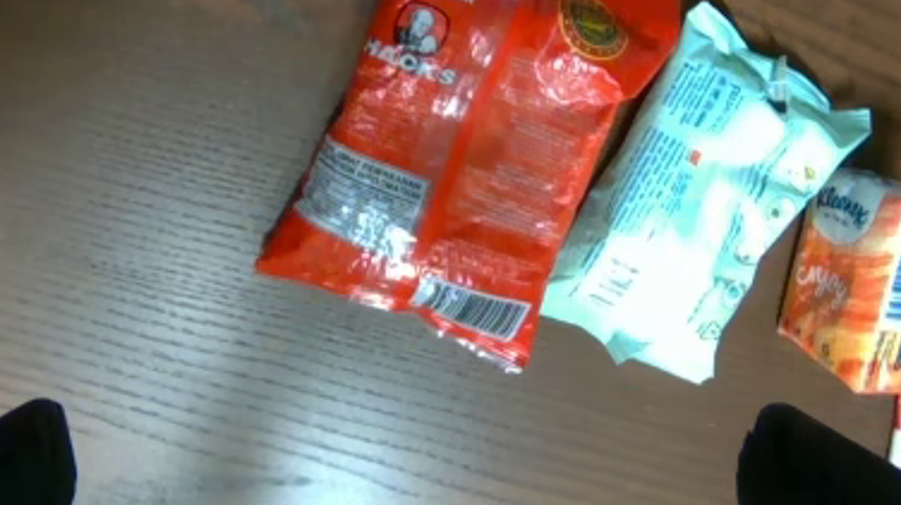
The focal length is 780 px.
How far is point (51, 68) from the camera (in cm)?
28.2
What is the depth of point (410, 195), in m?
0.269
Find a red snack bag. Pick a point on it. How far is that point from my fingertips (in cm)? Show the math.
Where the fingertips would meet: at (392, 446), depth ≈ 9.5 cm
Red snack bag: at (525, 25), depth ≈ 25.8 cm
Forward = object depth − fingertip depth = 25.8 − 9.5 = 16.3 cm
Right of the fingertips ≈ 4.3 cm
Down from the fingertips ≈ -8.2 cm
Total distance = √(forward² + right² + down²) = √(16.3² + 4.3² + (-8.2)²) = 18.7 cm
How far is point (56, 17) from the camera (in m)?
0.278
